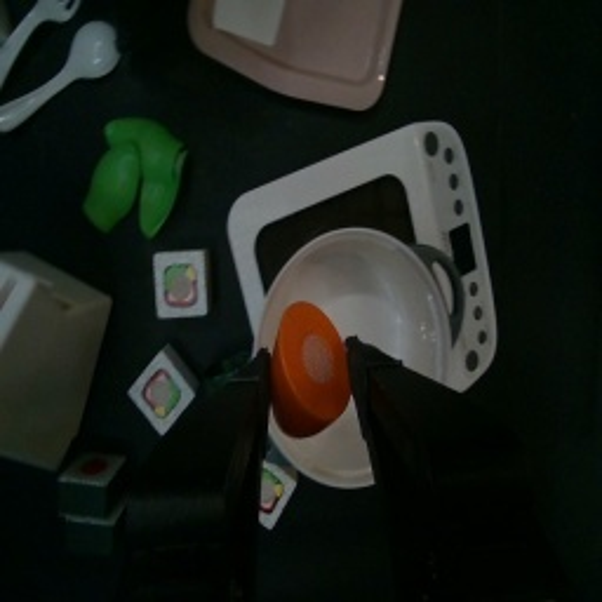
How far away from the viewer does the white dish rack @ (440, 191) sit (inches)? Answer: About 10.8 in.
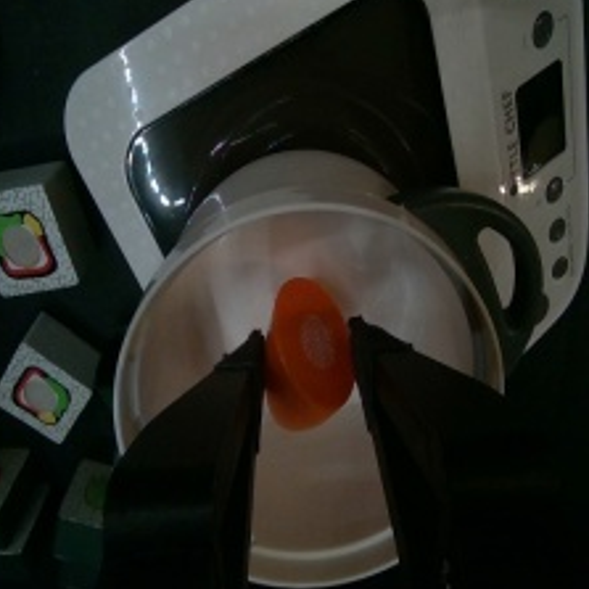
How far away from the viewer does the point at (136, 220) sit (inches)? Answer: About 7.3 in.
